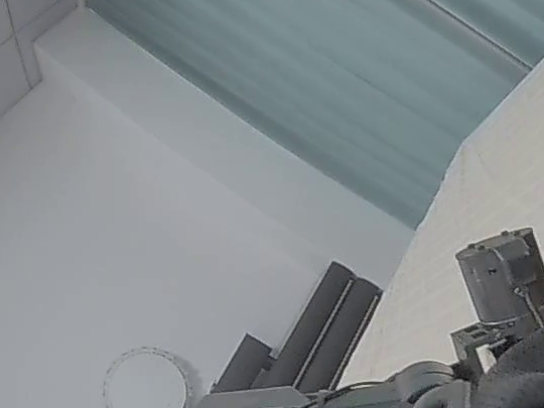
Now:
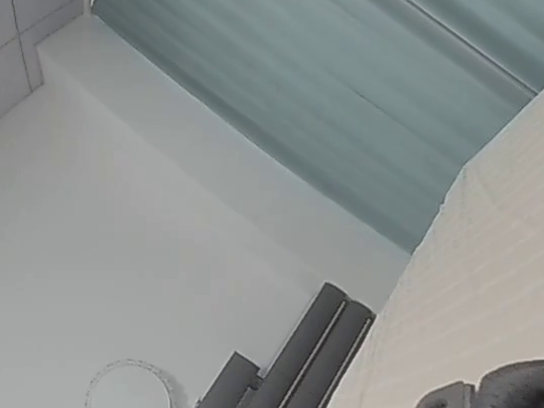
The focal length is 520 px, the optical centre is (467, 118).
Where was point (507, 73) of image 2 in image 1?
[501, 49]
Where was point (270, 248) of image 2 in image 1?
[276, 230]
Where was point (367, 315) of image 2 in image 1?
[374, 292]
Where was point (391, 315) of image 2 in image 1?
[397, 292]
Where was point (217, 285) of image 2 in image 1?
[225, 269]
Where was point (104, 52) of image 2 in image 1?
[101, 45]
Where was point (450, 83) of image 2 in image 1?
[446, 60]
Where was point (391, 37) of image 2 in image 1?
[385, 18]
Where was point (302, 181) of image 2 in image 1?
[304, 163]
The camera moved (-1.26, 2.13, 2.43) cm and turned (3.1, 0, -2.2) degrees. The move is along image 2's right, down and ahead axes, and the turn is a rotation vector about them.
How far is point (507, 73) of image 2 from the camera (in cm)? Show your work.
Match in image 1: (501, 49)
Lens distortion: small
Without the rotation = (501, 49) rotated by (-3.1, 0, 2.2) degrees = (503, 79)
Parallax in y = 79 - 73 = 6 px, too small to triangulate
Depth by eye ≈ 214.8 cm
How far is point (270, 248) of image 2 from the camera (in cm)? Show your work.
Match in image 1: (276, 230)
Lens distortion: too large to triangulate
Depth by eye ≈ 297.9 cm
